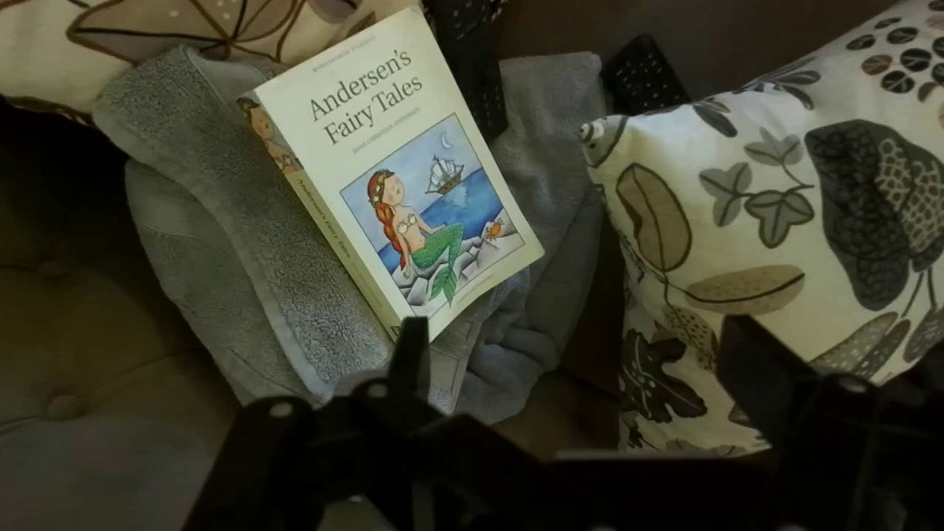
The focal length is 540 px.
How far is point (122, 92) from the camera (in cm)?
28.6
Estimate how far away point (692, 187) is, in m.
0.351
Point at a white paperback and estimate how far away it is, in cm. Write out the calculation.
Pixel: (362, 120)
Endpoints: (326, 51), (465, 307)
Size in pixels = √((465 - 326)² + (307 - 51)²) = 291 px
True size ≈ 19.3 cm
Depth = focal length · true size / size in pixels = 540 · 19.3 / 291 = 35.8 cm
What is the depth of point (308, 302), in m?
0.344
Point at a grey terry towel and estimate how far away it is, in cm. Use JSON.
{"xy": [254, 277], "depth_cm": 34.8}
